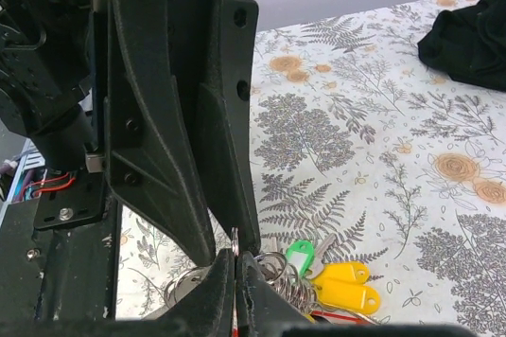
- the silver key blade near (322, 253) left-right relation to gripper: Right
- depth reading for the silver key blade near (322, 253): 31.4 centimetres
